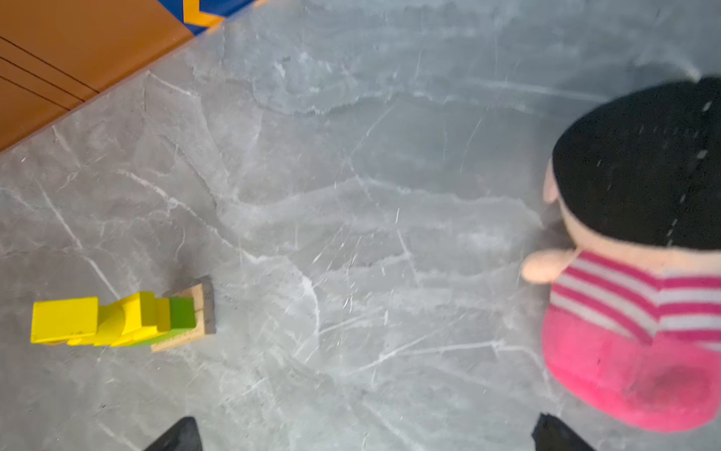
Q1. What distance separates the surface at <488, 1> from the camera? No need to be exact. Write numbers in words.
A1. thirty-one centimetres

Q2. please estimate depth for the surface at <202, 405>
No need to be exact. Write numbers in words.
A2. thirty-four centimetres

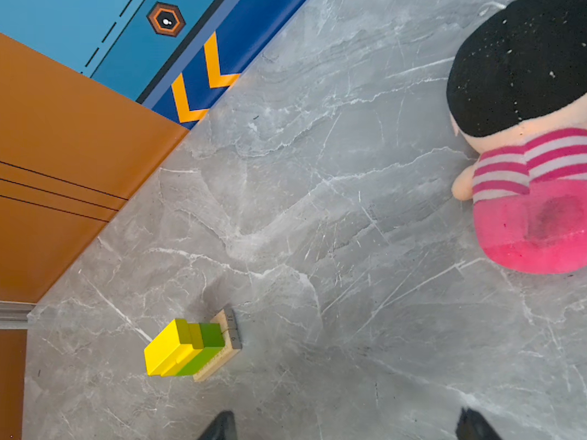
Q3. What distance separates the surface at <260, 5> from the camera? No need to be exact. Write numbers in words.
A3. fifty-five centimetres

Q4. please estimate depth for the surface at <547, 267>
No need to be exact. Write numbers in words.
A4. twenty-one centimetres

